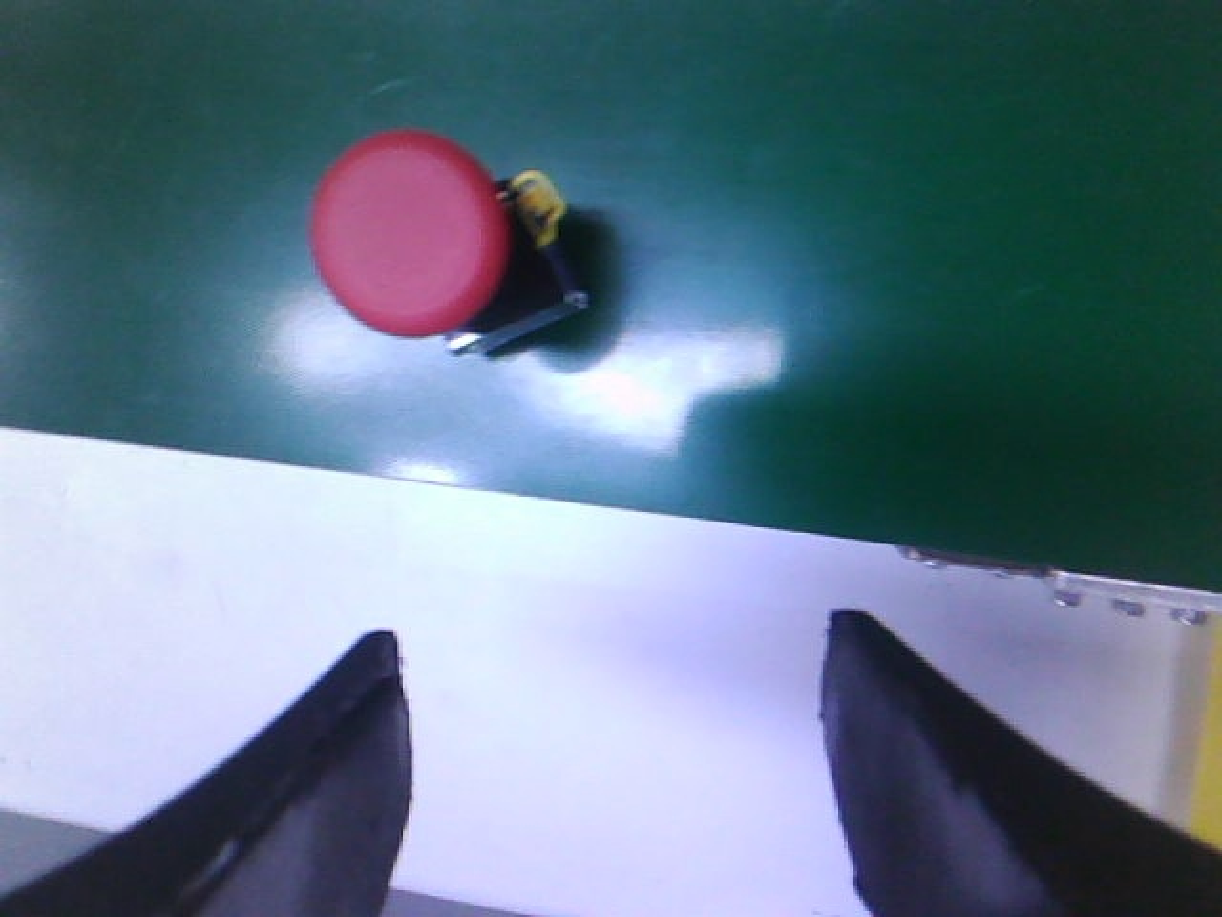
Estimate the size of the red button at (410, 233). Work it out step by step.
Actual size ≈ 3.7 cm
Edges: (337, 160), (483, 306)
Apparent size = √((483 − 337)² + (306 − 160)²) = 206 px
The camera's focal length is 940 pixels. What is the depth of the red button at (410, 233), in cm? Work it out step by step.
Depth = focal length × actual size ÷ apparent size = 940 × 3.7 ÷ 206 = 16.9 cm
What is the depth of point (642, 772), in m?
0.317
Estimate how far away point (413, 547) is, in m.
0.327
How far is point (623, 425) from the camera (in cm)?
24.0
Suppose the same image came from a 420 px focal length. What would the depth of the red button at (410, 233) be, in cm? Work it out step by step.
Depth = focal length × actual size ÷ apparent size = 420 × 3.7 ÷ 206 = 7.5 cm
